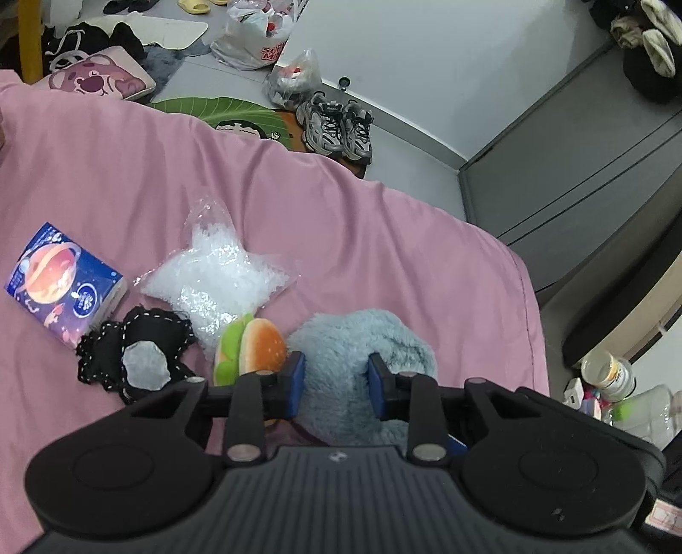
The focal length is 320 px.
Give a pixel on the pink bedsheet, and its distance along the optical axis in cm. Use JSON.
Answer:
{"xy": [128, 179], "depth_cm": 18.0}

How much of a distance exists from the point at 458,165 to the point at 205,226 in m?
1.350

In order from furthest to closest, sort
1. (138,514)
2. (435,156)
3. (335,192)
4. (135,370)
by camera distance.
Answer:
(435,156) → (335,192) → (135,370) → (138,514)

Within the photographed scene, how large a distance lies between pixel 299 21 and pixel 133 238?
106.6cm

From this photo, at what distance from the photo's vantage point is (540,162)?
882 millimetres

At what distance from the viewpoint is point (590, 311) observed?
37.7cm

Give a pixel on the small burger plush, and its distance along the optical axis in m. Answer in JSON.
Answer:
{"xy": [251, 347], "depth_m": 0.135}

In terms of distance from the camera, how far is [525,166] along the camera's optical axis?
37.41 inches

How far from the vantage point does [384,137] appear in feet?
3.739

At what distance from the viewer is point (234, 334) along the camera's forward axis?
0.144 meters

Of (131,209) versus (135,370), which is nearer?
(135,370)

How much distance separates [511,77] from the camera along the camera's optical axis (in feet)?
2.773

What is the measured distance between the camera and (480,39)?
74.9 centimetres

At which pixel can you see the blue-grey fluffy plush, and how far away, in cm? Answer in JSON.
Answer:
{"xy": [362, 366], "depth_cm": 13.8}

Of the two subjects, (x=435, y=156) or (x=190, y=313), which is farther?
(x=435, y=156)

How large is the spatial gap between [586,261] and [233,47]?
119.6 cm

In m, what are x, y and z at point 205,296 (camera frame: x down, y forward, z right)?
(0.006, 0.160, -0.070)

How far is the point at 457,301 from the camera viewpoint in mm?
259

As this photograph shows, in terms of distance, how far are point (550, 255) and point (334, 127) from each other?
764mm

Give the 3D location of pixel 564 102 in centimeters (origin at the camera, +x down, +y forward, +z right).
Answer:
(-66.1, 78.0, 82.6)
